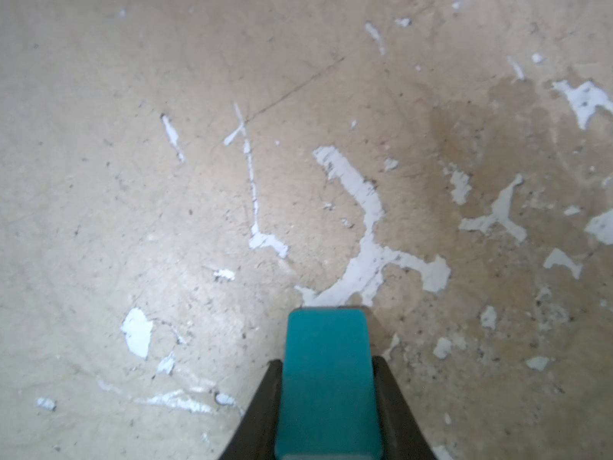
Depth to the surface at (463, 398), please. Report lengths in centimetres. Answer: 10.0 centimetres
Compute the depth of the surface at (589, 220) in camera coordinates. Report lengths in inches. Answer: 3.9 inches
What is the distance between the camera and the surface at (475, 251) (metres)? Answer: 0.100 metres
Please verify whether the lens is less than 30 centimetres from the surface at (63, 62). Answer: Yep
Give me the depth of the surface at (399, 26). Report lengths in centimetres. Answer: 10.2 centimetres
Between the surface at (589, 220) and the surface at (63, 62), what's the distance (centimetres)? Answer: 21.8 centimetres
